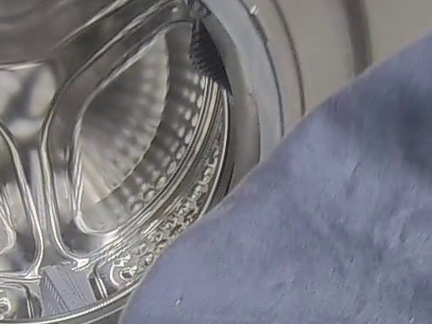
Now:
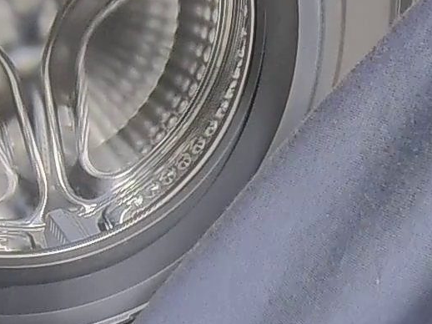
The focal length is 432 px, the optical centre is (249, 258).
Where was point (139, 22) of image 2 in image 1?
[133, 87]
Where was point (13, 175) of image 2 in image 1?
[12, 232]
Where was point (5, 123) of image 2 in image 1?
[5, 183]
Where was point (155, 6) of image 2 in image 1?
[148, 71]
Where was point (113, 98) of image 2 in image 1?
[107, 156]
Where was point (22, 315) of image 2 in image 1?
out of view
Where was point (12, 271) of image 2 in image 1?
out of view
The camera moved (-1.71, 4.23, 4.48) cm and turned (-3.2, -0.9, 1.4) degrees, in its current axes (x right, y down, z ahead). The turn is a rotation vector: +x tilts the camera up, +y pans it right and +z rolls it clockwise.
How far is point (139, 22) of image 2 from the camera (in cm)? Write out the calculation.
Match in image 1: (133, 87)
Lens distortion: too large to triangulate
Depth by eye ≈ 45.2 cm
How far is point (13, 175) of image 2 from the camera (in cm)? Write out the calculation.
Match in image 1: (12, 232)
Lens distortion: too large to triangulate
Depth by eye ≈ 46.9 cm
